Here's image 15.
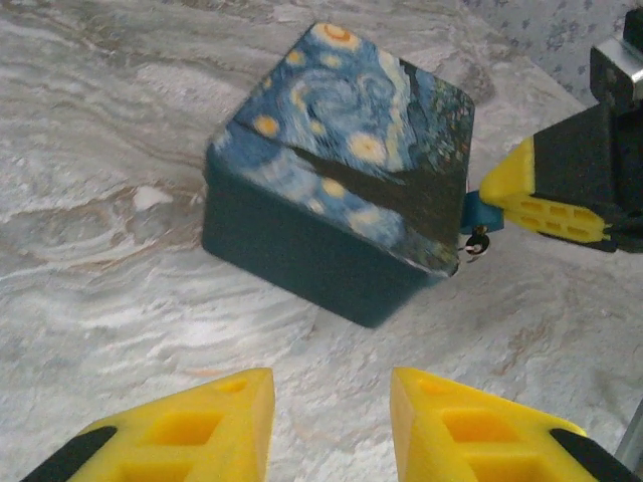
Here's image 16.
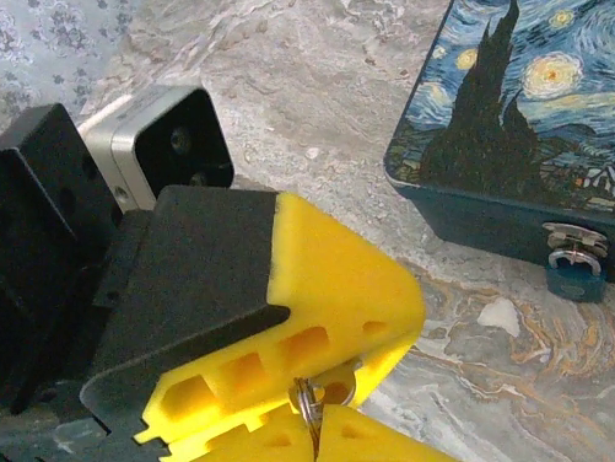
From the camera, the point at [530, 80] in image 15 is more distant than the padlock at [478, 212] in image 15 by 323 millimeters.
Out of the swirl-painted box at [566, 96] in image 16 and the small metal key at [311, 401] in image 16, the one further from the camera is the swirl-painted box.
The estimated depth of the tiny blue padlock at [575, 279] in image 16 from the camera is 210 millimeters.
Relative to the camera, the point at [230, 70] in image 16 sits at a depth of 451 millimeters.
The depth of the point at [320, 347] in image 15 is 223 millimeters.
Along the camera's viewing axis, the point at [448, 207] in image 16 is 222 millimeters out.
